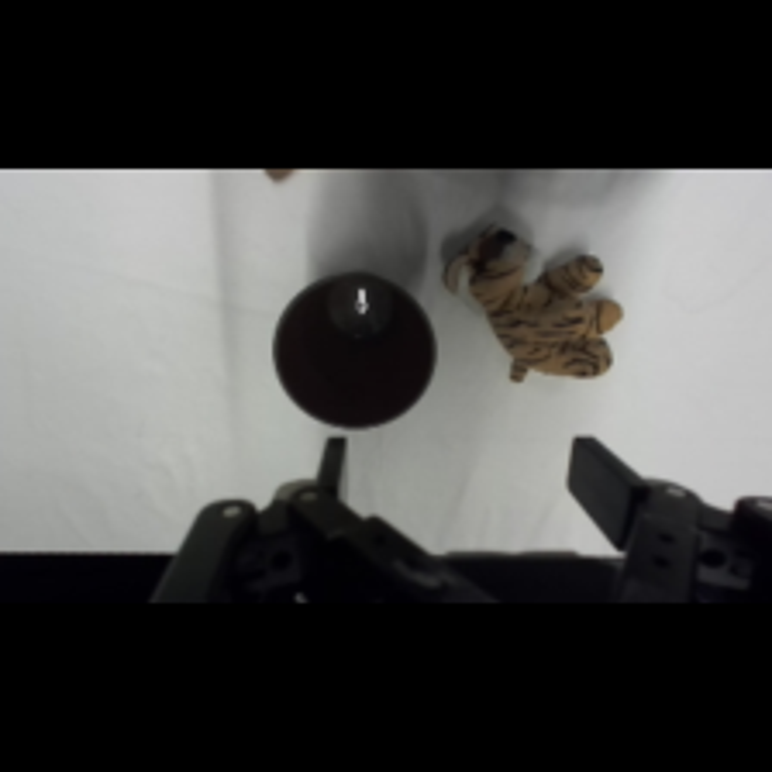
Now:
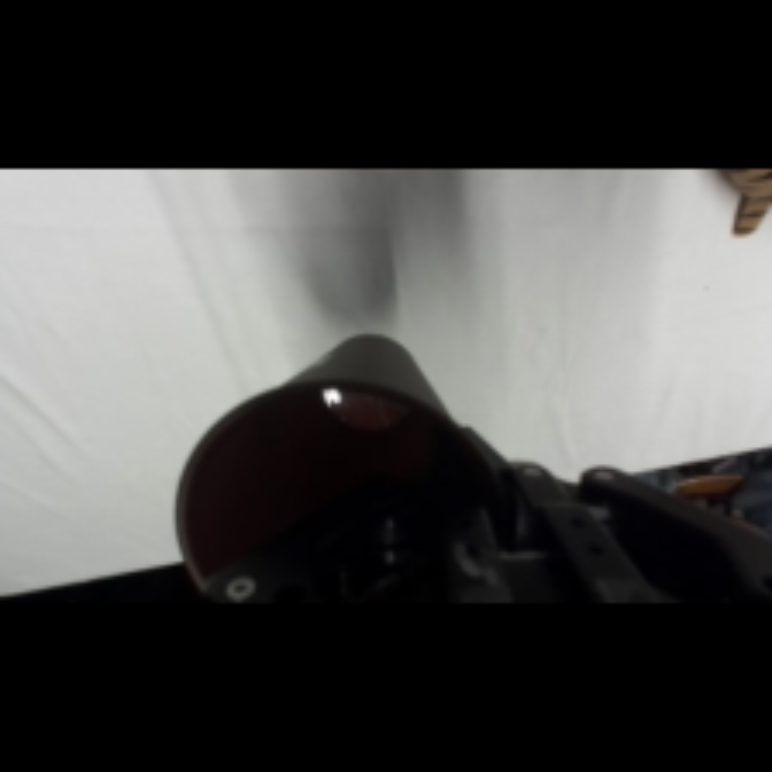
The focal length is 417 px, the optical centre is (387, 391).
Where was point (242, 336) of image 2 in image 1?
[117, 359]
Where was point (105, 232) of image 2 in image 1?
[18, 251]
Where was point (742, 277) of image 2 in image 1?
[518, 409]
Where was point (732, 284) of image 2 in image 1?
[510, 413]
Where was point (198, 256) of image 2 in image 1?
[93, 288]
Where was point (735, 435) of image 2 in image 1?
[517, 535]
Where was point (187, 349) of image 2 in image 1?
[66, 358]
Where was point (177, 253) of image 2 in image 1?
[76, 282]
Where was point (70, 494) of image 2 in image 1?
out of view
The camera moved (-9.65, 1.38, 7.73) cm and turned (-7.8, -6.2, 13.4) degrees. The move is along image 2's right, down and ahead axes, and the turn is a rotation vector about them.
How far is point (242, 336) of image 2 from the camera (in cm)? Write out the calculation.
Same point in image 1: (117, 359)
Lens distortion: small
With the camera's turn undone = (117, 359) rotated by (7.8, 6.2, -13.4) degrees = (168, 361)
Shift in x = 168 − 242 = -74 px
Pixels from centre = 168 − 387 = -219 px
Depth = (focal length × move right − pixels from centre × move ahead) / shift = (417 × (-9.65) − (-219) × 7.73) / (-74) = (-4024.05 − (-1692.87)) / (-74) = -2331.18 / (-74) = 31.5 cm
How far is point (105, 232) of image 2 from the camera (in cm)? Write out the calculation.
Same point in image 1: (18, 251)
Lens distortion: small
With the camera's turn undone = (18, 251) rotated by (7.8, 6.2, -13.4) degrees = (52, 283)
Shift in x = 52 − 105 = -53 px
Pixels from centre = 52 − 387 = -335 px
Depth = (focal length × move right − pixels from centre × move ahead) / shift = (417 × (-9.65) − (-335) × 7.73) / (-53) = (-4024.05 − (-2589.55)) / (-53) = -1434.5 / (-53) = 27.1 cm
